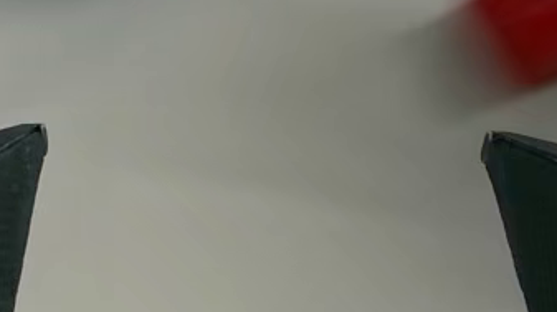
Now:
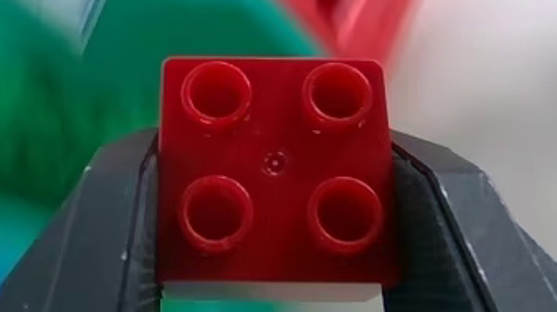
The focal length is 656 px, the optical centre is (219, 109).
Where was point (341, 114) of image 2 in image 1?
moved
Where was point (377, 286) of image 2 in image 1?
on the gripper
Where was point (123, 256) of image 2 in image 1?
on the gripper
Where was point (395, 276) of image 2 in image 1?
on the gripper
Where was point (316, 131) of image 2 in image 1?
moved
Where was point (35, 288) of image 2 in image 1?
on the gripper
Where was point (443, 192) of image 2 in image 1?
on the gripper
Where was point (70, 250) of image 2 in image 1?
on the gripper
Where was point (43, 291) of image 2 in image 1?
on the gripper
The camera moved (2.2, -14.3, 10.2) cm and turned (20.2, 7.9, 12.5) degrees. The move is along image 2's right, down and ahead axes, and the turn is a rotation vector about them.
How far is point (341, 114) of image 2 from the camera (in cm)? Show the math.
In image 1: it moved, so can't triangulate
Depth ≈ 8.9 cm
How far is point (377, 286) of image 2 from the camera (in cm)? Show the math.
In image 1: it moves with the camera, so can't triangulate
Depth ≈ 8.1 cm
